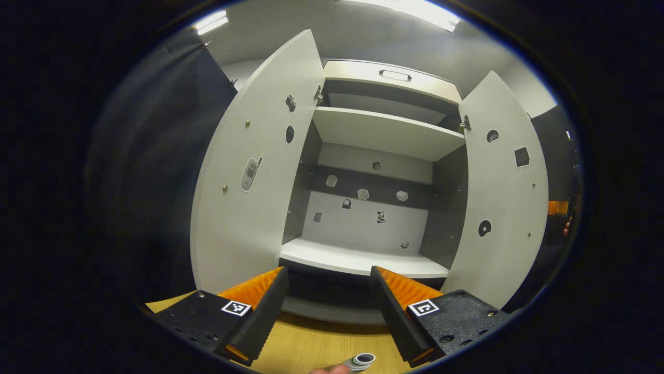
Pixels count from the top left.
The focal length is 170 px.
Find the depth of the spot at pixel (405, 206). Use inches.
23.9
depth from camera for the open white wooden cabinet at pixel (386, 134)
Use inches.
19.5
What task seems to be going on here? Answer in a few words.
Possibly placing an object in a cabinet
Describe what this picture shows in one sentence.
A fisheye view shows a gripper with two orange-and-black jaws in front of an open white cabinet with stickers on its doors and back panel, while fingertips and a small white cylindrical object are visible at the bottom edge.
